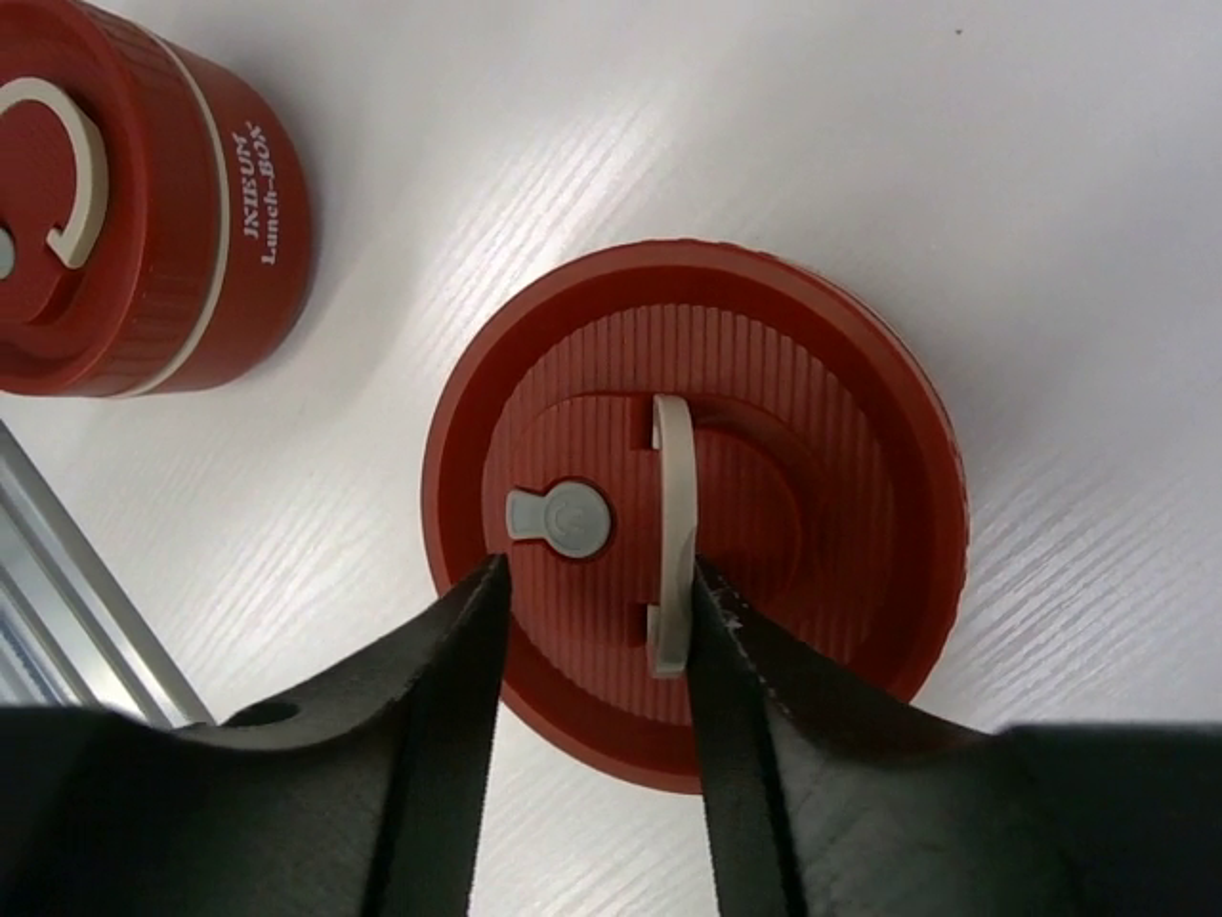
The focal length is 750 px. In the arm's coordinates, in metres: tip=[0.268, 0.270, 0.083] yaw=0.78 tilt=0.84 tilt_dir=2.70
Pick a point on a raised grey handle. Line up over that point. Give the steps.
Raised grey handle: at (669, 516)
Where the gripper would land: (609, 556)
Offset right in the image ≈ 0.018 m
Offset up in the image ≈ 0.012 m
Image right, in the arm's axes = (cos(yaw), sin(yaw)) = (cos(0.78), sin(0.78)) = (0.711, 0.703)
Image up, in the arm's axes = (-sin(yaw), cos(yaw)) = (-0.703, 0.711)
Move = offset right · image right + offset up · image up = 0.018 · (0.711, 0.703) + 0.012 · (-0.703, 0.711) = (0.004, 0.021) m
New position = tip + move = (0.268, 0.270) + (0.004, 0.021) = (0.272, 0.291) m
Length of the move = √(0.004² + 0.021²) = 0.021 m
Lined up already (within 0.02 m)? 0.021 ≥ 0.02, so no
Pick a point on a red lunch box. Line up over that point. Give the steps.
Red lunch box: at (841, 440)
Where the gripper would land: (609, 556)
Offset right in the image ≈ 0.045 m
Offset up in the image ≈ 0.026 m
Image right, in the arm's axes = (cos(yaw), sin(yaw)) = (cos(0.78), sin(0.78)) = (0.711, 0.703)
Image up, in the arm's axes = (-sin(yaw), cos(yaw)) = (-0.703, 0.711)
Move = offset right · image right + offset up · image up = 0.045 · (0.711, 0.703) + 0.026 · (-0.703, 0.711) = (0.014, 0.050) m
New position = tip + move = (0.268, 0.270) + (0.014, 0.050) = (0.282, 0.320) m
Length of the move = √(0.014² + 0.050²) = 0.052 m
Lined up already (within 0.02 m)? 0.052 ≥ 0.02, so no
